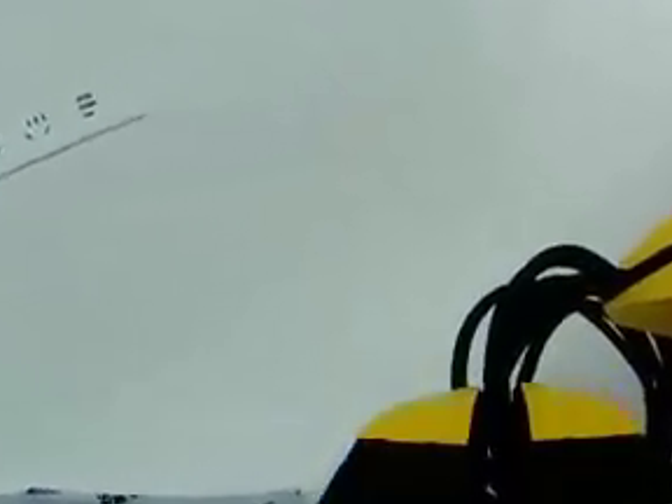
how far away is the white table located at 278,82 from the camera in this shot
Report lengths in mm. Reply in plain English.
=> The white table located at 278,82 sits about 352 millimetres away.
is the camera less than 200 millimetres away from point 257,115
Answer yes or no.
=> No
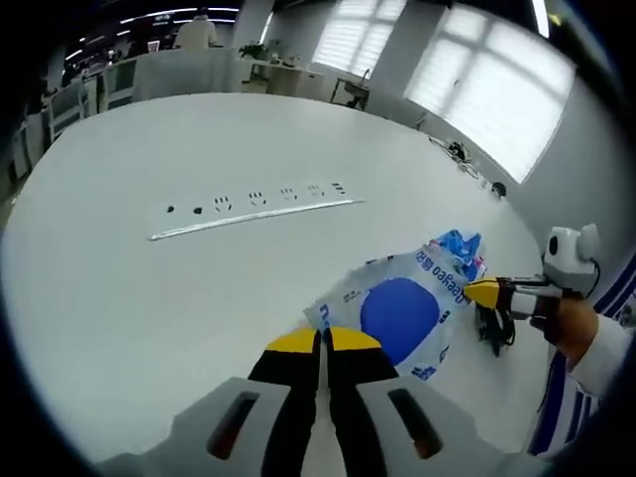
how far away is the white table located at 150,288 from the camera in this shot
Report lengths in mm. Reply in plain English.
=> The white table located at 150,288 sits about 127 millimetres away.
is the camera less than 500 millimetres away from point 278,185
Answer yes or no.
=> Yes
